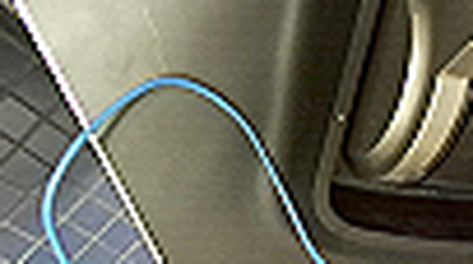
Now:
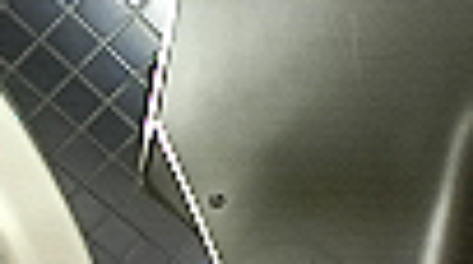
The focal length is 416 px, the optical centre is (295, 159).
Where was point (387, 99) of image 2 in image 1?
out of view
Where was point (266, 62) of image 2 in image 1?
out of view
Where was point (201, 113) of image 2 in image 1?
out of view
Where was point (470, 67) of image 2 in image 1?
out of view
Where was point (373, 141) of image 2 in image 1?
out of view
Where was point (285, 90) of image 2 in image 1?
out of view
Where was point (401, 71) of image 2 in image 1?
out of view
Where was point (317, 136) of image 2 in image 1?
out of view
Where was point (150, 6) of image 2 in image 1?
out of view
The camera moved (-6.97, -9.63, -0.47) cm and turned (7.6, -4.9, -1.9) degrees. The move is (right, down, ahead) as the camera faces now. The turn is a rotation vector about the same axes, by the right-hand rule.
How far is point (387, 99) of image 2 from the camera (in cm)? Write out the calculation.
Match in image 1: out of view, so can't triangulate
Estimated depth ≈ 26.3 cm
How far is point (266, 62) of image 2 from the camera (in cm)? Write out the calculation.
Match in image 1: out of view, so can't triangulate
Estimated depth ≈ 24.8 cm
